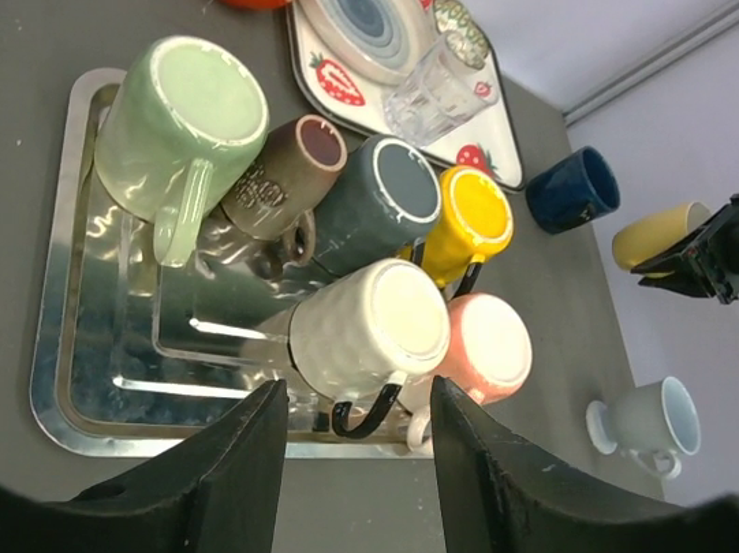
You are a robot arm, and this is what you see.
If the green mug seen at (185, 130) slides right in the image, does the sideways gap between it and the pink mug seen at (488, 359) get smaller? Answer in JSON.
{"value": "yes"}
After mirroring the image top-to-bottom, which would appear higher, the green mug seen at (185, 130) or the pink mug seen at (488, 359)? Answer in JSON.
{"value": "the pink mug"}
Suppose a robot drags the metal tray seen at (148, 350) a little to the right. Relative to the image, is that away from the centre or toward the centre? Answer in JSON.
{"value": "toward the centre"}
So that the arms' paths don't cross, which object should the right-hand arm in the image handle, the green mug seen at (185, 130) or the pink mug seen at (488, 359)? Answer in JSON.
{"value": "the pink mug"}
Would pulling the metal tray seen at (148, 350) to the right bring it closer to the centre of the photo? Answer in JSON.
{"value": "yes"}
If this image loads line by line from the top down, which of the green mug seen at (185, 130) or the pink mug seen at (488, 359) appears on screen first? Answer in JSON.
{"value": "the green mug"}
